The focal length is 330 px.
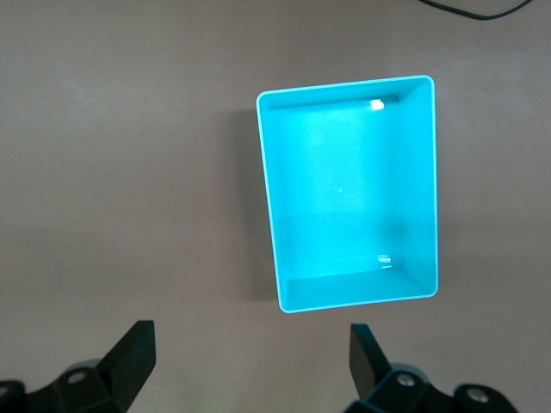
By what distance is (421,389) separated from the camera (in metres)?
0.101

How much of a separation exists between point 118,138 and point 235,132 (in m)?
0.193

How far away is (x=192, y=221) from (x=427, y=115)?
1.305ft

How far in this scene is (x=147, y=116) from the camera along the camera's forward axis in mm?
540

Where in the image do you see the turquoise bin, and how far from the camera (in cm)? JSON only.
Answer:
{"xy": [344, 197], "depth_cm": 57.1}

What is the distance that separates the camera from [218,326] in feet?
1.998

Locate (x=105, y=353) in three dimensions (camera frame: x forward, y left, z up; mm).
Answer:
(612, 319, -270)

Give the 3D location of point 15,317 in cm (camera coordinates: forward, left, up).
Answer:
(59.5, 47.2, -19.7)

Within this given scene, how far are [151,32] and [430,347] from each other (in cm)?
73.6

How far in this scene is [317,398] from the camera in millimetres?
641

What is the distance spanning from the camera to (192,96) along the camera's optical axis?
21.13 inches

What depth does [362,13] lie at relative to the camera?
0.521m

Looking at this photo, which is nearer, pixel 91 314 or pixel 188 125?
pixel 188 125

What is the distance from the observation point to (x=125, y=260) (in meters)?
0.582

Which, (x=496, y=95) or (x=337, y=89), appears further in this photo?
(x=496, y=95)

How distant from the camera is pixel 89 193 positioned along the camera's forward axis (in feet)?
1.836

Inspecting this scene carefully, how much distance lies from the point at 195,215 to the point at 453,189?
44.7cm

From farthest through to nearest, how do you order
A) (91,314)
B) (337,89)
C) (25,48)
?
(91,314) > (25,48) > (337,89)
